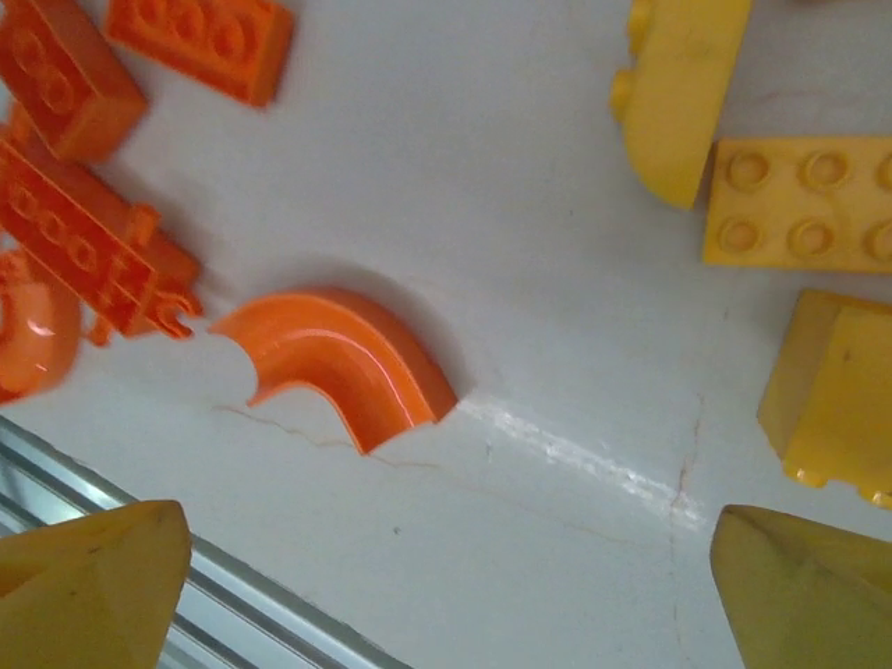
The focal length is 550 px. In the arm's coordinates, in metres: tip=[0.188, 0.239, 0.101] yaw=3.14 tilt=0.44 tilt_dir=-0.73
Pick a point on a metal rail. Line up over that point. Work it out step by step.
Metal rail: pixel (211, 615)
Spot straight below the gripper: (539, 395)
Offset right in the image ≈ -0.145 m
Offset up in the image ≈ -0.120 m
Image right, in the arm's axes = (cos(yaw), sin(yaw)) = (cos(3.14), sin(3.14)) = (-1.000, 0.002)
Image up, in the arm's axes = (-sin(yaw), cos(yaw)) = (-0.002, -1.000)
Move = offset right × image right + offset up × image up = -0.145 × (-1.000, 0.002) + (-0.120) × (-0.002, -1.000) = (0.145, 0.120) m
Goal = tip + move = (0.188, 0.239) + (0.145, 0.120) = (0.333, 0.359) m
Length of the move = √(0.145² + 0.120²) = 0.188 m
Lined up before moving (within 0.02 m)? 0.188 ≥ 0.02, so no
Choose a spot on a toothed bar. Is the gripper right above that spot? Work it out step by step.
Toothed bar: pixel (91, 252)
Spot straight below the gripper: (539, 395)
Offset right in the image ≈ -0.155 m
Offset up in the image ≈ 0.043 m
Image right, in the arm's axes = (cos(yaw), sin(yaw)) = (cos(3.14), sin(3.14)) = (-1.000, 0.002)
Image up, in the arm's axes = (-sin(yaw), cos(yaw)) = (-0.002, -1.000)
Move = offset right × image right + offset up × image up = -0.155 × (-1.000, 0.002) + 0.043 × (-0.002, -1.000) = (0.155, -0.043) m
Goal = tip + move = (0.188, 0.239) + (0.155, -0.043) = (0.343, 0.196) m
Length of the move = √(0.155² + (-0.043)²) = 0.161 m
Lined up (within 0.02 m)? 0.161 ≥ 0.02, so no
